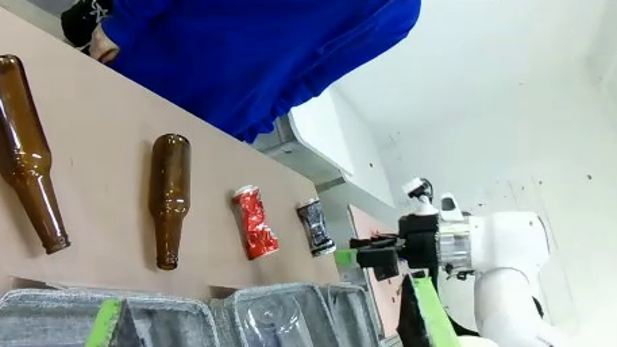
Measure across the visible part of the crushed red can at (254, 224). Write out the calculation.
Physical span ≈ 11.9 cm
Edges: (242, 188), (264, 254)
Span in pixels = √((264 - 242)² + (254 - 188)²) = 70 px
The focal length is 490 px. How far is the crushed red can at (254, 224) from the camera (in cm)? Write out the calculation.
Distance = focal length · physical span / span in pixels = 490 · 11.9 / 70 = 83.3 cm
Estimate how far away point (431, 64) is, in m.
2.905
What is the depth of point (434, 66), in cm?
292.9
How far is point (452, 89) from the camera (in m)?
3.240
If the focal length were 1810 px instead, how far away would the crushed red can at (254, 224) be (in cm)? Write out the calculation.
Distance = focal length · physical span / span in pixels = 1810 · 11.9 / 70 = 307.7 cm
